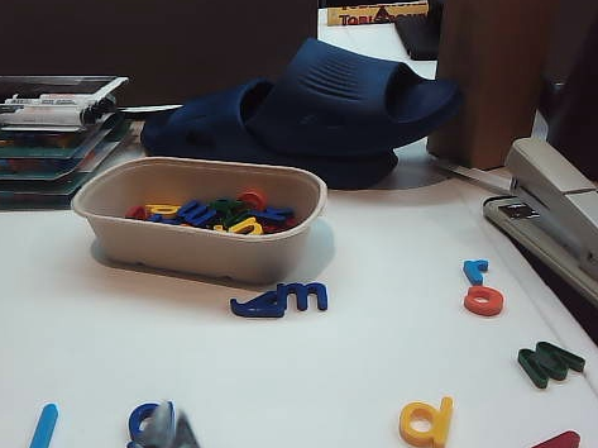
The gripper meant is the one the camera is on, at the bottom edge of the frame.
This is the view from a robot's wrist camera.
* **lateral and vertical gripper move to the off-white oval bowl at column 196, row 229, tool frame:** Left 0.01 m, then down 0.13 m.
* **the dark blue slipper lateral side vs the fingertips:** Right.
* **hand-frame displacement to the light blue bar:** Left 0.09 m, then down 0.17 m, then forward 0.13 m.
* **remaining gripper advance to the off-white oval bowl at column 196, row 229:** 0.26 m.
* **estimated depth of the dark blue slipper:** 0.50 m.
